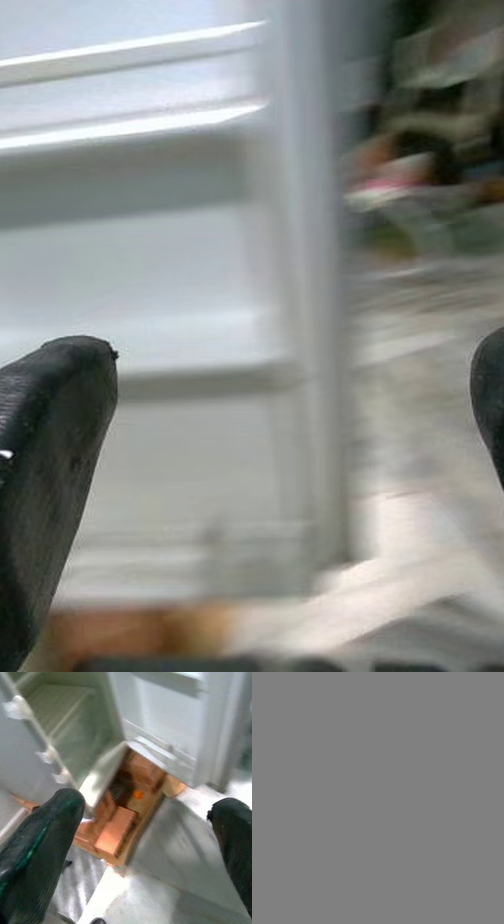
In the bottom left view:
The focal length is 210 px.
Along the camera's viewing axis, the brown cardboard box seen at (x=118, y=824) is 34.8 inches out.
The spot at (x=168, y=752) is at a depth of 26.3 inches.
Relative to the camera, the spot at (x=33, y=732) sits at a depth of 17.8 inches.
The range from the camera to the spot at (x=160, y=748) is 27.3 inches.
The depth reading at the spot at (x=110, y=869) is 33.8 inches.
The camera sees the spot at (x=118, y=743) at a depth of 34.0 inches.
